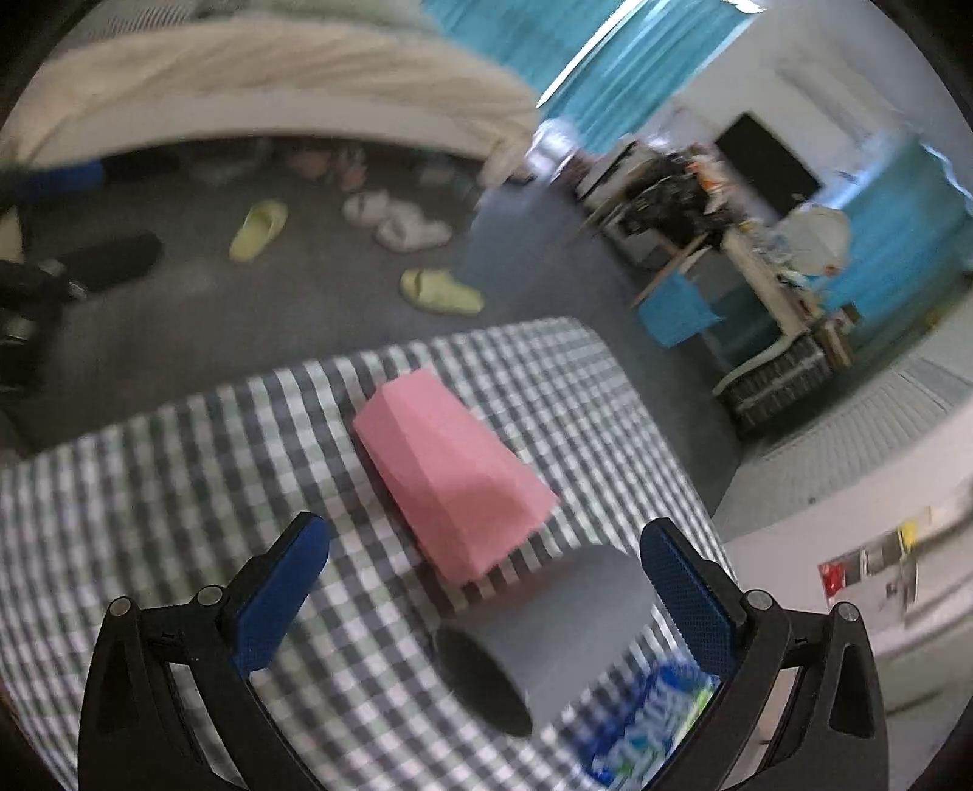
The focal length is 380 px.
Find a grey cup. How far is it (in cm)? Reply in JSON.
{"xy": [525, 652], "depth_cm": 11.6}
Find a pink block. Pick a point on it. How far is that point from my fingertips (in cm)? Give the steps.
Where the fingertips would meet: at (489, 512), depth ≈ 12.9 cm
Pink block: at (467, 498), depth ≈ 15.2 cm
Ahead = object depth − fingertip depth = 15.2 − 12.9 = 2.3 cm
Right of the fingertips ≈ -0.9 cm
Down from the fingertips ≈ 0.1 cm
Distance = √(ahead² + right² + down²) = √(2.3² + (-0.9)² + 0.1²) = 2.5 cm
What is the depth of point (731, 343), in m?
2.037
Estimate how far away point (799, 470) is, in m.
1.025
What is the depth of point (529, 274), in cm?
140.5
